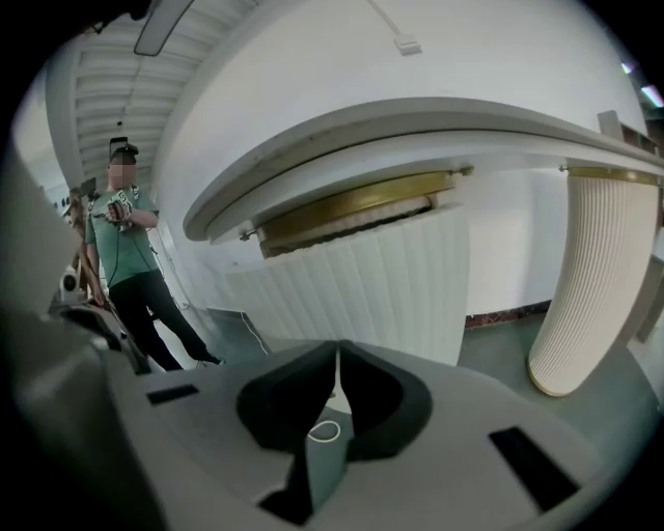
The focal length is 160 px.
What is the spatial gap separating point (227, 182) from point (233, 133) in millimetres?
1162

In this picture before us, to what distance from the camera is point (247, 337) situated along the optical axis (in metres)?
1.21

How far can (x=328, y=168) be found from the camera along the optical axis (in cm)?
7.7

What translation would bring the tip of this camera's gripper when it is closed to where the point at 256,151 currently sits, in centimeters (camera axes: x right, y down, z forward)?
(-2.9, -10.5, -4.7)

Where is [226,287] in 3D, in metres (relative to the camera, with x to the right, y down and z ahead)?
(-1.091, 0.240, 1.398)

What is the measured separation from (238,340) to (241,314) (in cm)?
27.7

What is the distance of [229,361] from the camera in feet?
3.33

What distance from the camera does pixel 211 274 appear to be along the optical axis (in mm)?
1432

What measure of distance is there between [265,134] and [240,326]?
62.68 inches

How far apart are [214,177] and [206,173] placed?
12.3 centimetres

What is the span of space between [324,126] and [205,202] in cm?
9.0

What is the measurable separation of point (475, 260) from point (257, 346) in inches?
59.20

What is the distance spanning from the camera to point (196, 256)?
1447mm

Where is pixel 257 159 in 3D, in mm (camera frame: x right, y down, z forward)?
(-37, -50, 62)

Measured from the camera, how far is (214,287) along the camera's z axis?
59.68 inches

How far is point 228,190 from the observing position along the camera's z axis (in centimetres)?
7.9

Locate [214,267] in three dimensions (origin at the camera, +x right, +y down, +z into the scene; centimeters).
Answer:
(-120.5, 2.8, 134.8)

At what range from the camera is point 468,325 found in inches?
26.27

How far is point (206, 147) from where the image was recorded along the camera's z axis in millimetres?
830
